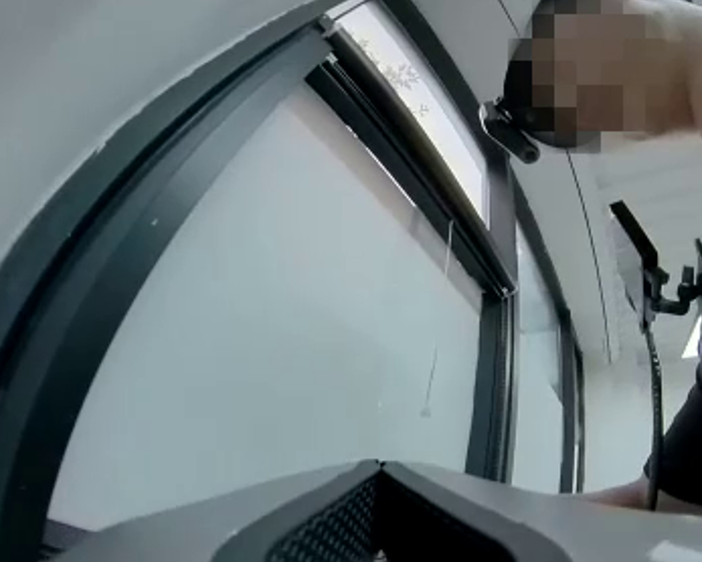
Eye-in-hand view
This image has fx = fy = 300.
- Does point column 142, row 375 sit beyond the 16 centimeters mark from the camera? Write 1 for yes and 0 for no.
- 1
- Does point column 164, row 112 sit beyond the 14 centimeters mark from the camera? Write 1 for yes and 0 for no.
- 1
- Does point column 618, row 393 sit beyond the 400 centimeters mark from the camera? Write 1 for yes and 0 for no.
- 0
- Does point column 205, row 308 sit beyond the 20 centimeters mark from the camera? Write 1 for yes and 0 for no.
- 1
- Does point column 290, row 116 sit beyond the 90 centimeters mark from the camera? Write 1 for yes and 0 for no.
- 0
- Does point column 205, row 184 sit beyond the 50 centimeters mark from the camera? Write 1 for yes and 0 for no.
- 0
